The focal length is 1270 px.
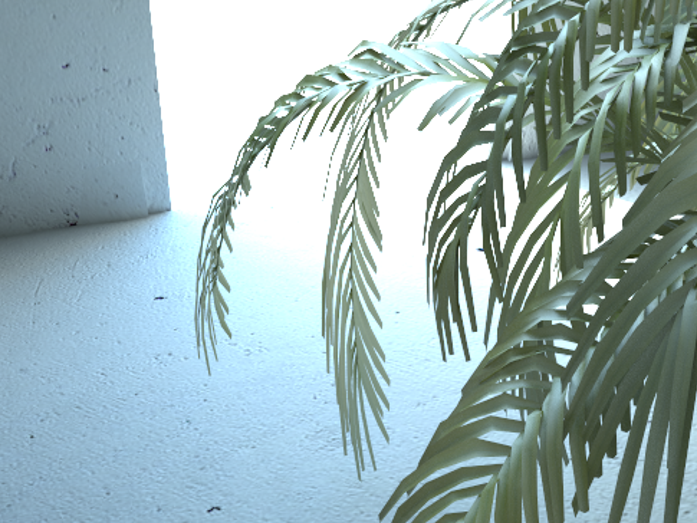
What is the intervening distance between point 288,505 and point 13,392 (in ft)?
1.79

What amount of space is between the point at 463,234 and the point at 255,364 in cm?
104

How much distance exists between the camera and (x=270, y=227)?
2.43m

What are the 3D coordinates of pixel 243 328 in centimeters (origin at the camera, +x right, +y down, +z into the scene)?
(-17, 10, 202)

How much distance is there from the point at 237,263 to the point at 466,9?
771 mm

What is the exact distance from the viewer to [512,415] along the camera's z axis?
5.58 feet

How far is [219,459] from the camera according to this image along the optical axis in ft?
5.46

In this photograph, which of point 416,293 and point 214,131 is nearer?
point 416,293

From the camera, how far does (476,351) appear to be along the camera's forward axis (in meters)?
1.88

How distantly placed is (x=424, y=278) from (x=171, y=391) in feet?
1.67

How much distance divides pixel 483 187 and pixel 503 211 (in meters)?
0.04

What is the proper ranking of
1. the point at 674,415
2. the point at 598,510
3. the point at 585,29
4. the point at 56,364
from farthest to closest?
the point at 56,364 > the point at 598,510 > the point at 585,29 > the point at 674,415

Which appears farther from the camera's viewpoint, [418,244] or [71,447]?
[418,244]

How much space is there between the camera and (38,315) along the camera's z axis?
7.03ft

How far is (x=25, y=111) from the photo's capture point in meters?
2.22

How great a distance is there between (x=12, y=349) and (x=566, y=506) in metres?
0.95

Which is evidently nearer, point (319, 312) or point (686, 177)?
point (686, 177)

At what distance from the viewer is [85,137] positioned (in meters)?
2.32

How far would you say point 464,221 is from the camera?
2.97 feet

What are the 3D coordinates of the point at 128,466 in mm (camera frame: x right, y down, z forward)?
(-284, 263, 1666)

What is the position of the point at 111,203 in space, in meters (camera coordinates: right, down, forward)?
(-0.47, -0.11, 2.50)

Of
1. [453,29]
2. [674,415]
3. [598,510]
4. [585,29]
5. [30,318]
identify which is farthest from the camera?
[453,29]

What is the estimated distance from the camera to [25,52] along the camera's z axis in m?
2.09
